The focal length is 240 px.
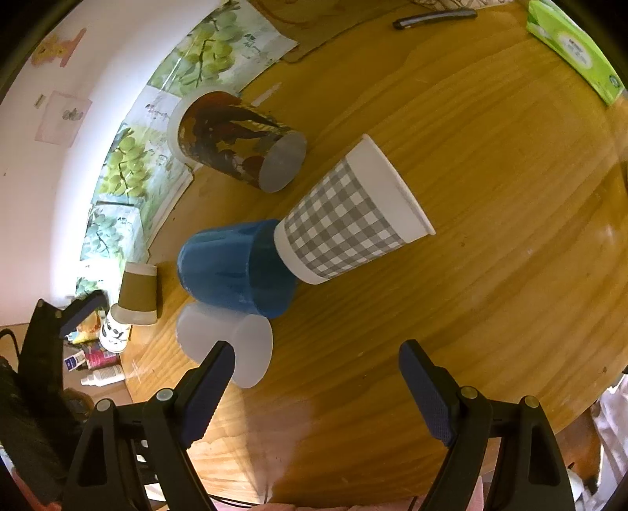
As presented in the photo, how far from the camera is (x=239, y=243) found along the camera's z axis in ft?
0.511

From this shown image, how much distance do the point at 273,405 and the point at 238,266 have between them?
0.158 m

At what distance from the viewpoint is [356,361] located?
18.6 cm

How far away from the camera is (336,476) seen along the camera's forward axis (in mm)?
199

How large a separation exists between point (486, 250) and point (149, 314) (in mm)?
399

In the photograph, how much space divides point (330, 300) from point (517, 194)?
172mm

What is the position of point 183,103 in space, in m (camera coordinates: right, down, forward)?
(-0.121, -0.157, 0.151)

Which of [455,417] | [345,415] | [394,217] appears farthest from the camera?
[345,415]

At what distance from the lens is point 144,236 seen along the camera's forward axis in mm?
324

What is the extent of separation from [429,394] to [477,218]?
5.06 inches

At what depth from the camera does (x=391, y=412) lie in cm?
17.4

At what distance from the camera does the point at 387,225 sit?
0.115 meters

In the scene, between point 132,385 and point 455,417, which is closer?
point 455,417

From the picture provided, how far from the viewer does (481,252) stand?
142 mm

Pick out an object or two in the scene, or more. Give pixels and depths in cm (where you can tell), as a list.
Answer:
- blue cup (235, 271): 15.4 cm
- white cup (254, 348): 19.3 cm
- round wooden table (491, 197): 13.5 cm
- pen (431, 16)

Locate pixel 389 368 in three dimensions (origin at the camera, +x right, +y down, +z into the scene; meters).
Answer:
(0.056, 0.071, 0.174)

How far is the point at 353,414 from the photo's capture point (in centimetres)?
18.8

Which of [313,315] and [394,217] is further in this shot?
[313,315]
